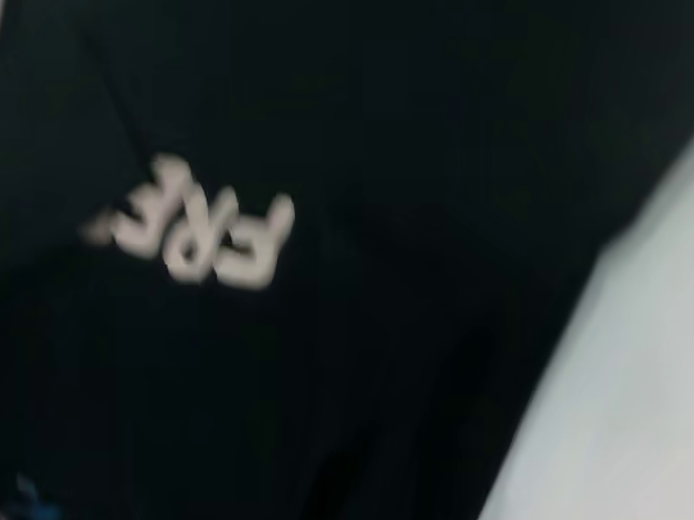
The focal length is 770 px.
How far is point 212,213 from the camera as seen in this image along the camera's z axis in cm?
40.2

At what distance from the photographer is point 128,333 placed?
1.301 feet

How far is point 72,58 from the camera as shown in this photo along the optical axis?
50.8 centimetres

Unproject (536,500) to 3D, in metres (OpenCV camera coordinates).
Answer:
(0.067, 0.085, 0.274)

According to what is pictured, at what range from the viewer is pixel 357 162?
1.219ft

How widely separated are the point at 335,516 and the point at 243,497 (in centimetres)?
4.5

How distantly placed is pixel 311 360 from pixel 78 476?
0.430ft

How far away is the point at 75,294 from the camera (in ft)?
1.39

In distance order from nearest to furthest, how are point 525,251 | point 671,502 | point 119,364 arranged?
point 671,502 < point 525,251 < point 119,364

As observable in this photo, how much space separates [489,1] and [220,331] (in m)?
0.20

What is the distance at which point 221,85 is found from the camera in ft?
1.44

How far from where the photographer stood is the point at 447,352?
312mm

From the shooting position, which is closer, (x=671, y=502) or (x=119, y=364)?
(x=671, y=502)

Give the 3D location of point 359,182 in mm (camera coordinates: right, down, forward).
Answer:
(6, -36, 366)

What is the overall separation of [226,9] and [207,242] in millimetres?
152

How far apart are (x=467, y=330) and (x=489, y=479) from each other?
0.193 feet

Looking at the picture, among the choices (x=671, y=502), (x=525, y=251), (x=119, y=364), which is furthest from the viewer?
(x=119, y=364)

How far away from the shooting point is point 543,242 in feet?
1.02

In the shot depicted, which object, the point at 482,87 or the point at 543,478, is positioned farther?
the point at 482,87

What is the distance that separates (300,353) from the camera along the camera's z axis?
0.34 metres

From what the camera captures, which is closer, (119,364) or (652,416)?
(652,416)

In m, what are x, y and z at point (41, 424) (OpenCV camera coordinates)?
(-0.154, 0.083, 0.400)
